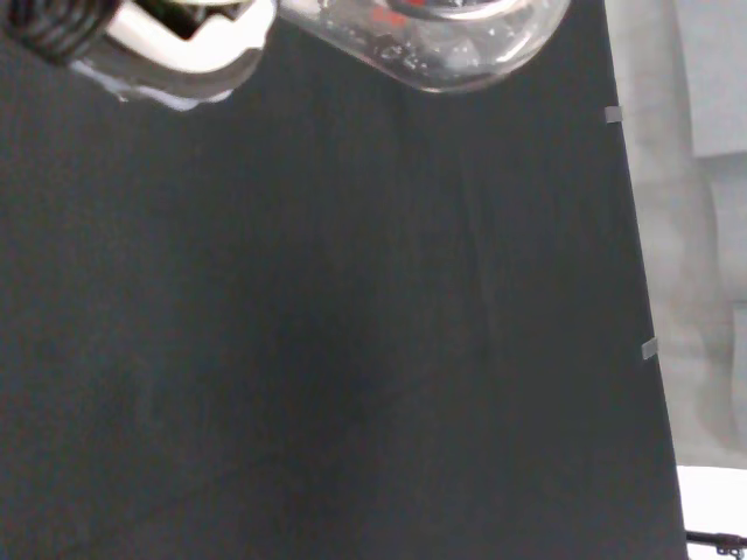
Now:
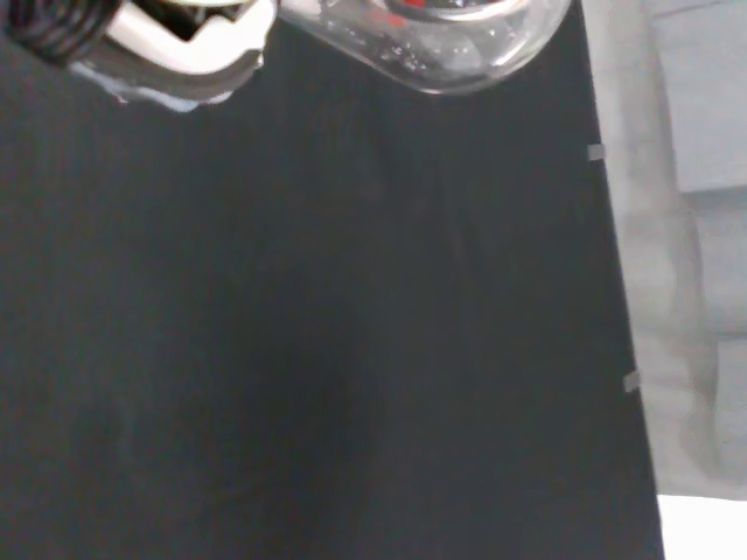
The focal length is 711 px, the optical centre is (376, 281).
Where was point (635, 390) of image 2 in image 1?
[653, 357]
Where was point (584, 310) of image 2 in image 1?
[601, 277]
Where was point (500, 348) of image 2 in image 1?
[518, 314]
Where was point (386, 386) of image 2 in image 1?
[405, 352]
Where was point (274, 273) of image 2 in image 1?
[291, 235]
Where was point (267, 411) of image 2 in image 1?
[287, 375]
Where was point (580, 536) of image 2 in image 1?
[599, 503]
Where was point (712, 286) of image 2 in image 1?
[728, 254]
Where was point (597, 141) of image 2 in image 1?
[614, 103]
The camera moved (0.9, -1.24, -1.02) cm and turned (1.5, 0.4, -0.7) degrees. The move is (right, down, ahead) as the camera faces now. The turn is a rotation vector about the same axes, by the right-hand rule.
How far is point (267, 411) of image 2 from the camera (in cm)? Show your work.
Same point in image 1: (287, 375)
Lens distortion: small
Without the rotation = (287, 375) rotated by (-1.5, -0.4, 0.7) degrees = (280, 393)
Parallax in y = 393 - 411 = -18 px
Pixels from centre = 393 - 281 = 112 px
Depth = (focal length * move down - pixels from centre * move ahead) / parallax = (711 * (-1.24) - 112 * (-1.02)) / (-18) = (-881.64 - (-114.24)) / (-18) = -767.4 / (-18) = 42.6 cm
